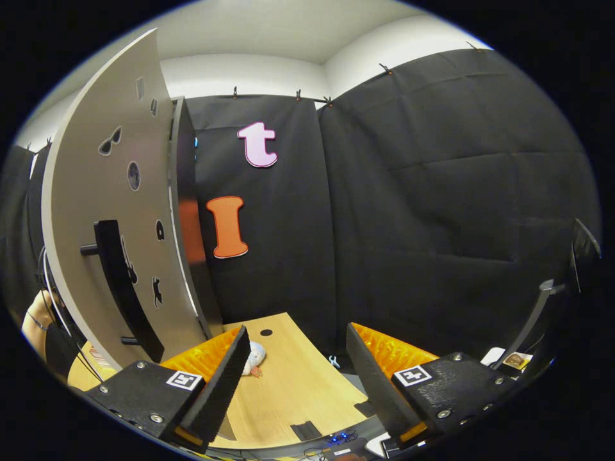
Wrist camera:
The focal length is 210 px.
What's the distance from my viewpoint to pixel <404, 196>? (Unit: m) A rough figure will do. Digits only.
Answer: 0.30
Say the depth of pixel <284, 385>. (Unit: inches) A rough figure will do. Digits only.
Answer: 8
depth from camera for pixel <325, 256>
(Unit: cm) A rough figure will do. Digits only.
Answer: 45
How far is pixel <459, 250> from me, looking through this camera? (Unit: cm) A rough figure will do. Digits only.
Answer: 23
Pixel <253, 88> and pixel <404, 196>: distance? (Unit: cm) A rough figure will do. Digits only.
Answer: 55
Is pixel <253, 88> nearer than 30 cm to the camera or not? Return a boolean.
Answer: false
